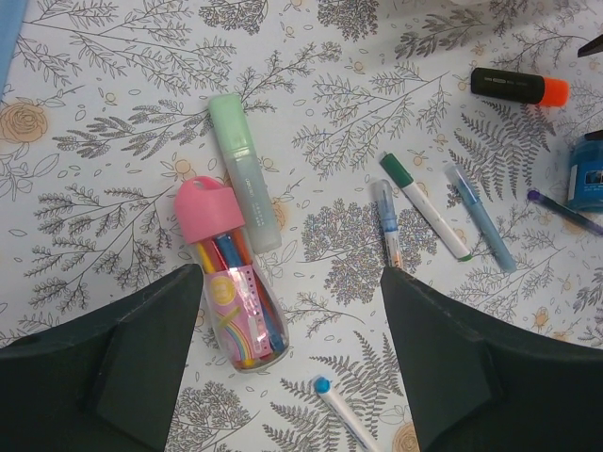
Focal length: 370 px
<question>If the photo were a map with north at the top, would the pink tube @ column 231, row 282 be north of the scattered pens @ column 426, row 207?</question>
<answer>no</answer>
<question>If the scattered pens @ column 426, row 207 were exchanged with the pink tube @ column 231, row 282, would the scattered pens @ column 426, row 207 have to travel leftward in the camera's view?</question>
<answer>yes</answer>
<question>If I tell you to grab whichever is farther right in the image, which do you take, the pink tube @ column 231, row 282 or the scattered pens @ column 426, row 207?</question>
<answer>the scattered pens</answer>
